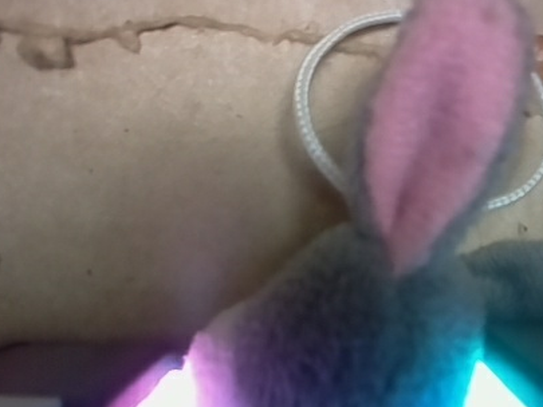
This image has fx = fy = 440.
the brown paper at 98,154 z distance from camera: 2.7 inches
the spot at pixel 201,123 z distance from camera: 2.8 inches
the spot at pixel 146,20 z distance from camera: 2.7 inches
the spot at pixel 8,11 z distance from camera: 2.6 inches
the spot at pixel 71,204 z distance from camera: 2.7 inches
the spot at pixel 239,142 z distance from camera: 2.8 inches
